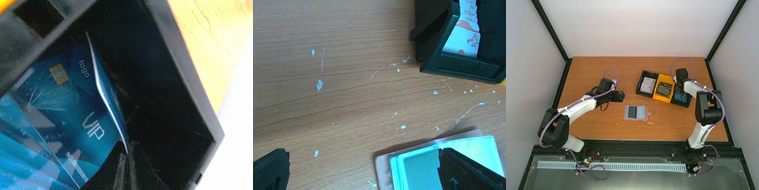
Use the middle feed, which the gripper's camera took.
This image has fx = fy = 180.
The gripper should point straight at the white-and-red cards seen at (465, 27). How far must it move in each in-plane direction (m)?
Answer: right 0.144 m, up 0.055 m
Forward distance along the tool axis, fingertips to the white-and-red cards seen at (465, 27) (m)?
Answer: 0.192 m
